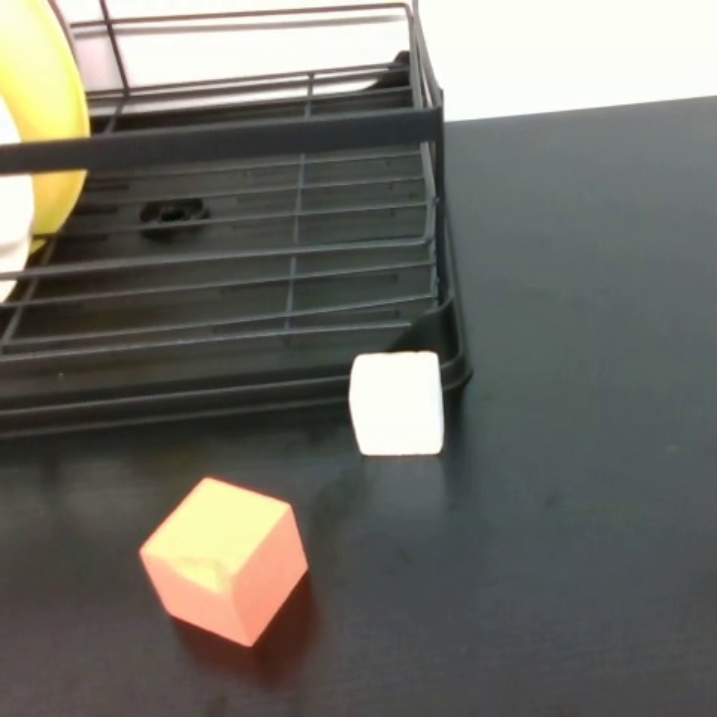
Width of the orange cube seen at (x=224, y=560) greater than 0.093 m?
A. Yes B. No
B
Does a 0.013 m opening suffice to grasp the white cube seen at (x=396, y=407) across its width?
A. Yes B. No
B
Who is nearer to the camera, the rack or the orange cube seen at (x=224, y=560)?
A. the orange cube B. the rack
A
Tell me which of the white cube seen at (x=396, y=407) and the plate seen at (x=41, y=85) sits nearer to the lens.
A. the white cube B. the plate
A
